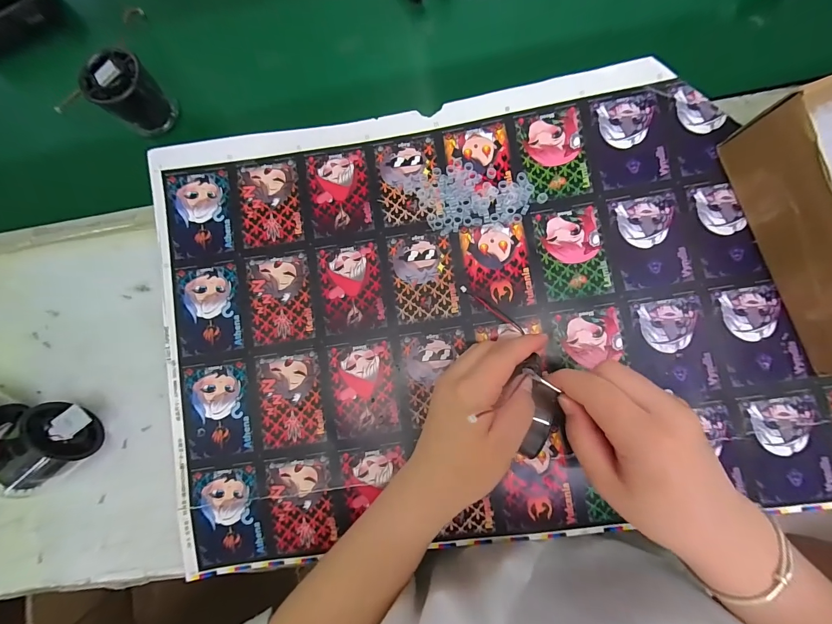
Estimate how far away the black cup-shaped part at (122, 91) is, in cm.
35.4
